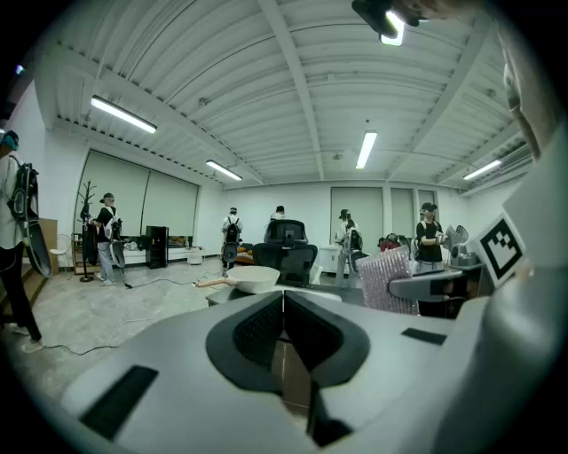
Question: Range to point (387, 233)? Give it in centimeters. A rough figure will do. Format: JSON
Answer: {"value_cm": 330}

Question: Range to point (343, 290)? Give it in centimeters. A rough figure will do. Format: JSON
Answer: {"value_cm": 74}

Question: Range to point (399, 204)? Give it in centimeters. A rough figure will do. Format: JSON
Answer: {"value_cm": 323}

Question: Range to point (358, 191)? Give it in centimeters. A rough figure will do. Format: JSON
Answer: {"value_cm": 374}

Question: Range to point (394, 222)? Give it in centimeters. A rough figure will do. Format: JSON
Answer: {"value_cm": 327}

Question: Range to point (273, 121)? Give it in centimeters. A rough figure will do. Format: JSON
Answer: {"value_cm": 192}

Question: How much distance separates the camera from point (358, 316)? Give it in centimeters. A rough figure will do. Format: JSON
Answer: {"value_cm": 6}

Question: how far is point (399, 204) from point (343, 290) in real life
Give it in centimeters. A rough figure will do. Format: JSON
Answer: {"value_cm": 415}

